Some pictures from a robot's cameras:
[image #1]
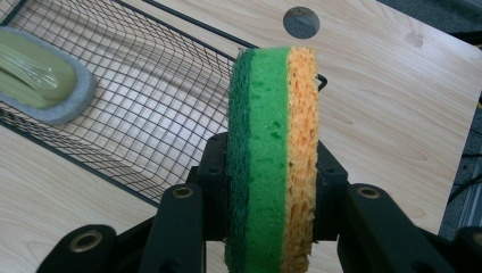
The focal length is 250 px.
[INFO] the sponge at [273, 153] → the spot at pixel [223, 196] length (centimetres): 2.2
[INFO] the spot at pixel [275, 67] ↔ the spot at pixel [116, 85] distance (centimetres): 27.6
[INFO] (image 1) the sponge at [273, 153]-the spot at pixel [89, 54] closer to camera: sponge at [273, 153]
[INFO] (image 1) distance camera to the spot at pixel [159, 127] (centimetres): 28.6
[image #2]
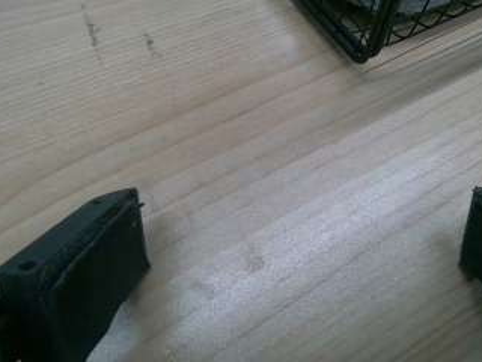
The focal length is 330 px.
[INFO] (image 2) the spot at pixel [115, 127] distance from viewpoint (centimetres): 12.1
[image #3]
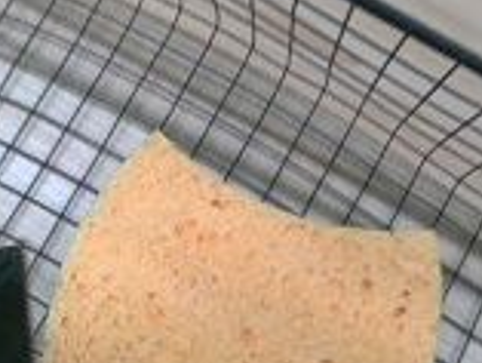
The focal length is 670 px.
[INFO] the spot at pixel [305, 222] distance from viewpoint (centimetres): 18.0
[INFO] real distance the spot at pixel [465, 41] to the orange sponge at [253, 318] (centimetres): 12.3
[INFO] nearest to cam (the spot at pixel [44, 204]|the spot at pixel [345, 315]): spot at pixel [345, 315]
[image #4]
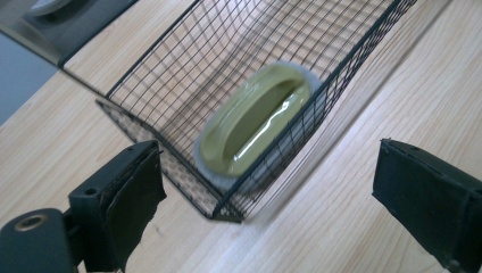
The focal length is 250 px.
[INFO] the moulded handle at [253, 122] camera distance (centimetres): 19.9
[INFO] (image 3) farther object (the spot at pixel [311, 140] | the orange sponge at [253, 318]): spot at pixel [311, 140]
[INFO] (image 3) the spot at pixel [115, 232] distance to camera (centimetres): 17.7
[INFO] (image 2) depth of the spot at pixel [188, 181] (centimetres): 10.9
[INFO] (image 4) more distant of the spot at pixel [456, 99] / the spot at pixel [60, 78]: spot at pixel [60, 78]
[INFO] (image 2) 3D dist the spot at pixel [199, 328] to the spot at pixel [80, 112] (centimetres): 8.9
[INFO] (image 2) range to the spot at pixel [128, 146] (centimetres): 11.7
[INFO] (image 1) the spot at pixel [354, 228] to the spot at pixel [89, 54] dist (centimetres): 34.4
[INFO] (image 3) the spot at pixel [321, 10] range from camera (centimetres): 22.4
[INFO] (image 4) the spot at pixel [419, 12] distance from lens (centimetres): 24.5
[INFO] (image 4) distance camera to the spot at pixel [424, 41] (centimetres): 23.2
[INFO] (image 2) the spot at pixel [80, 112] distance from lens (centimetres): 12.5
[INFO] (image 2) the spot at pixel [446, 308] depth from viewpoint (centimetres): 8.6
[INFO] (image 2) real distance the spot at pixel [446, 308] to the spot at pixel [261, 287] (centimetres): 5.2
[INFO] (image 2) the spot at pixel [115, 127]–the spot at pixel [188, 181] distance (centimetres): 3.6
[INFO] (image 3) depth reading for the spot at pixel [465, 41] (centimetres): 23.0
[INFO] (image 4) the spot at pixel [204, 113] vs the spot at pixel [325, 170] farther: spot at pixel [204, 113]
